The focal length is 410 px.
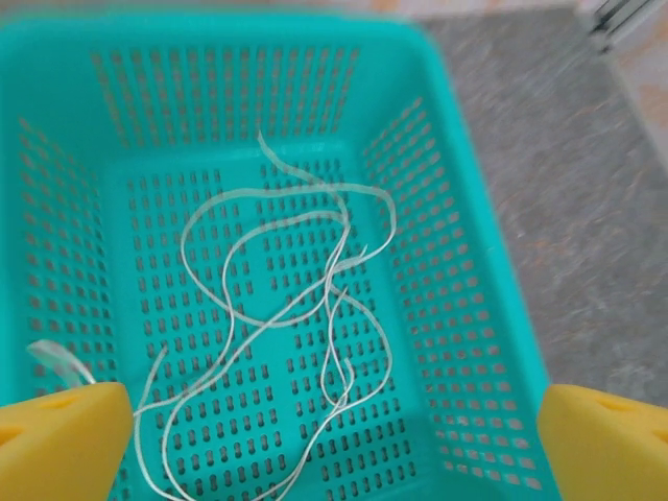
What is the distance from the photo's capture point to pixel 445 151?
0.260m

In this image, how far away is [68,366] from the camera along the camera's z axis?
0.206 meters

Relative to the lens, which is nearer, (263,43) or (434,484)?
(263,43)

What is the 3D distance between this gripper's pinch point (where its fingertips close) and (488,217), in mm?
185

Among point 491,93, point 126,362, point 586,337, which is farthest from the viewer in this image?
point 491,93

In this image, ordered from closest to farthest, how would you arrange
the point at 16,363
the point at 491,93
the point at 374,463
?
the point at 16,363 → the point at 374,463 → the point at 491,93

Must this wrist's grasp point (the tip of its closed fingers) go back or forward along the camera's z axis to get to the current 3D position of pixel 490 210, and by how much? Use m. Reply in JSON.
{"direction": "forward", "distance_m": 0.151}

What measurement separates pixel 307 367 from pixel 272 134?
18.0cm

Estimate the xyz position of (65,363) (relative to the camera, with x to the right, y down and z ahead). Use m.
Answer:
(-0.133, 0.057, 0.205)

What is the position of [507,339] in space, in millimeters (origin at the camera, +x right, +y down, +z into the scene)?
(101, 50, 232)

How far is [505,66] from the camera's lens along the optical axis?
433 millimetres

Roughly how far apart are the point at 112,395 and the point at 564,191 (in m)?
0.434

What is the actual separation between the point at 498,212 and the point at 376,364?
18.5cm

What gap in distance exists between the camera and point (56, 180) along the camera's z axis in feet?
0.760

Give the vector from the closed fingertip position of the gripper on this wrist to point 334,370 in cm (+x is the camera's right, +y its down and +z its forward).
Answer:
(0.3, 5.1, 20.5)

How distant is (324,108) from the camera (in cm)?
31.5

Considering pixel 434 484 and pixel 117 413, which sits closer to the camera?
pixel 117 413

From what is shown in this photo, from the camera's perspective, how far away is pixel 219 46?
0.245 meters

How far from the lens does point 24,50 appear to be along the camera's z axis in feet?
0.685

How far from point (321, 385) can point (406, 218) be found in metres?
0.134

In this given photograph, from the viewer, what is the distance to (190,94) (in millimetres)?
271

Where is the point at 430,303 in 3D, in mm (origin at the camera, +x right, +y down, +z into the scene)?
(71, 36, 285)

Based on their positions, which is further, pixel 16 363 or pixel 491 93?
pixel 491 93

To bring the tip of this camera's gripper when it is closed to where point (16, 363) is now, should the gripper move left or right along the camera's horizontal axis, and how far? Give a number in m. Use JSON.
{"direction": "left", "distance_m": 0.133}

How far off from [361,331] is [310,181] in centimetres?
12.6

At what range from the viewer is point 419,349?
0.301 metres

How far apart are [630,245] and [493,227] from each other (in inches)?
10.43
